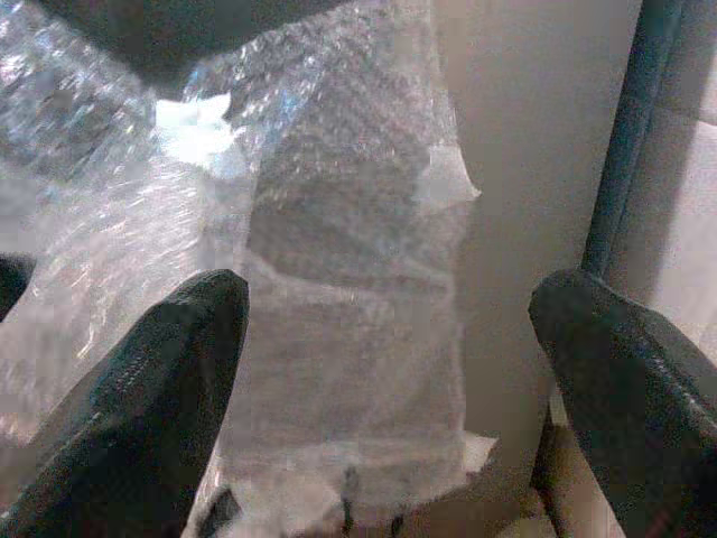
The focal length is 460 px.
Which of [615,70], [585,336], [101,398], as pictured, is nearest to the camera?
[101,398]

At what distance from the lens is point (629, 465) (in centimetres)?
7.1

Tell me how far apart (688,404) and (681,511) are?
14 mm

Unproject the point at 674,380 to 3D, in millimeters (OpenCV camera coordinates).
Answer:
(44, 16, 63)

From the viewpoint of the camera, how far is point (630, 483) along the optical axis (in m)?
0.071

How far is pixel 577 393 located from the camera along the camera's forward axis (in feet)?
0.283

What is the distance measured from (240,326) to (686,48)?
1.618 feet

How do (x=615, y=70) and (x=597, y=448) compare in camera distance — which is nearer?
(x=597, y=448)

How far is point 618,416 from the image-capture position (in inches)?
2.92

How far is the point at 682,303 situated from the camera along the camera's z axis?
0.417 metres

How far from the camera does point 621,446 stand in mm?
73

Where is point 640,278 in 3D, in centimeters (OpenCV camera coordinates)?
(29.6, 1.6, 47.6)

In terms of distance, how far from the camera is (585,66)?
358mm

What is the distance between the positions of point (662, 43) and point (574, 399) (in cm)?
48.4

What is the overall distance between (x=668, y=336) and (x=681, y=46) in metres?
0.475

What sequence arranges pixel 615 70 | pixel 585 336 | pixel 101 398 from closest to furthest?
1. pixel 101 398
2. pixel 585 336
3. pixel 615 70

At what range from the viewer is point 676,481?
0.061 meters

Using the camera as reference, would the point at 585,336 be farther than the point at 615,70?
No

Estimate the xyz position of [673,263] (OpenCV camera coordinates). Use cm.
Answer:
(29.9, 0.0, 42.9)

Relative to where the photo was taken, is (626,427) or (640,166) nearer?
(626,427)

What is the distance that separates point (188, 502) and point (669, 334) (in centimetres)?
8.1

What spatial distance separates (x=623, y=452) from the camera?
73mm
